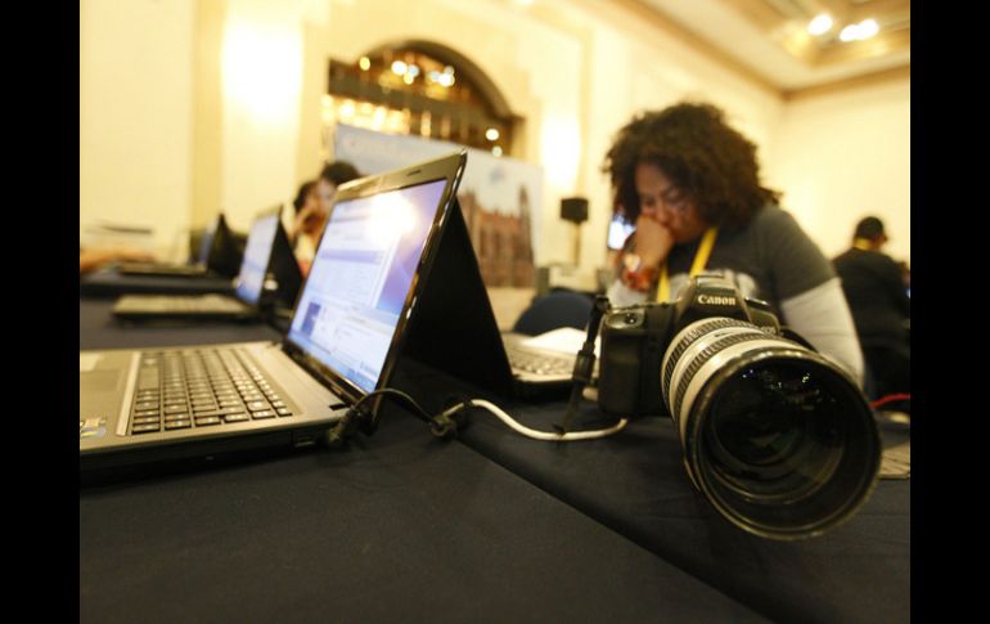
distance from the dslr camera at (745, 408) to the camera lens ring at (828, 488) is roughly 6.0 cm
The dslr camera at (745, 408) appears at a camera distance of 36.0 cm.
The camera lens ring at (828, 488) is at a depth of 31.8 cm.
